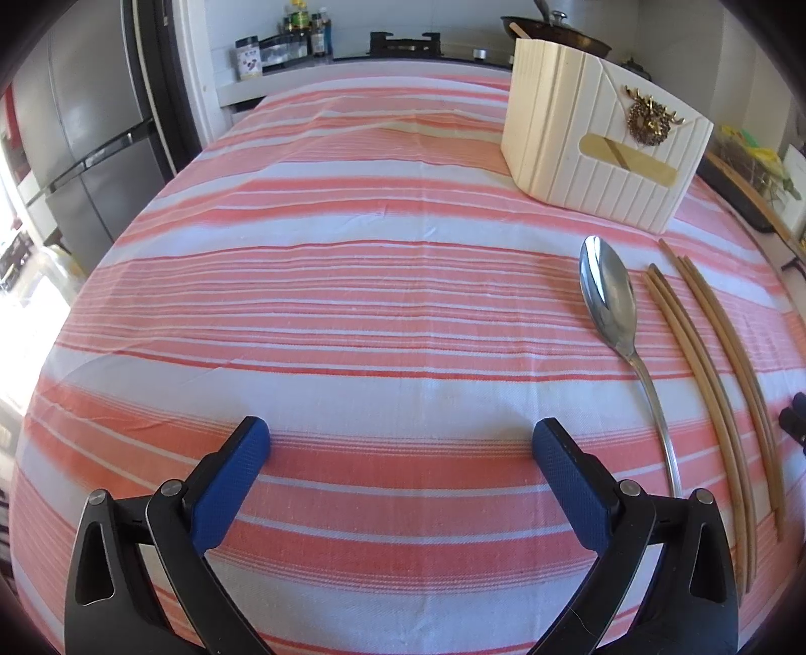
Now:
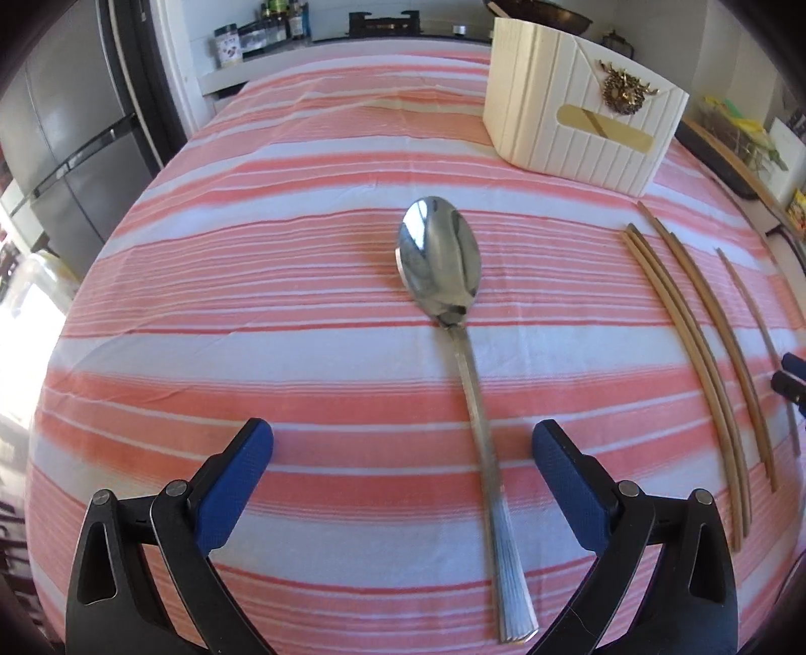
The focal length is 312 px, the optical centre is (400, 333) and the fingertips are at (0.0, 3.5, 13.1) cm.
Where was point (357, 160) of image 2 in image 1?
[368, 185]
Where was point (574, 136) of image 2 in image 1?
[596, 168]
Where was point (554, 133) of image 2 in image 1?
[576, 164]
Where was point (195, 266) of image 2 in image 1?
[190, 288]
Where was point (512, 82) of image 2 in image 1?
[533, 107]
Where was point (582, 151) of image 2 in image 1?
[604, 184]
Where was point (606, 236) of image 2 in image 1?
[627, 278]
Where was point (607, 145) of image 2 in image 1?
[630, 178]
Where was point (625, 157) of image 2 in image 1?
[648, 192]
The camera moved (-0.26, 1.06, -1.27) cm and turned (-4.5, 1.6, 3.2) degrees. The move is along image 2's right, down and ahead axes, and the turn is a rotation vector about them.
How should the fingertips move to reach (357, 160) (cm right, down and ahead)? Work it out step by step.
In image 1: (368, 185)
Lens distortion: too large to triangulate
Estimated depth: about 20.7 cm
Right of the camera: about -3.2 cm
Down from the camera: about -13.0 cm
Offset = (right, down, depth) - fingertips = (-3.2, -13.0, 20.7) - (0.0, 3.5, 13.1) = (-3.2, -16.5, 7.6) cm
Would the fingertips close on that exact spot? no
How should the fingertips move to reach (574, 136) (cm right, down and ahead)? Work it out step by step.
In image 1: (596, 168)
Lens distortion: too large to triangulate
Estimated depth: about 17.4 cm
Right of the camera: about 13.2 cm
Down from the camera: about -14.9 cm
Offset = (right, down, depth) - fingertips = (13.2, -14.9, 17.4) - (0.0, 3.5, 13.1) = (13.2, -18.4, 4.3) cm
Would the fingertips close on that exact spot? no
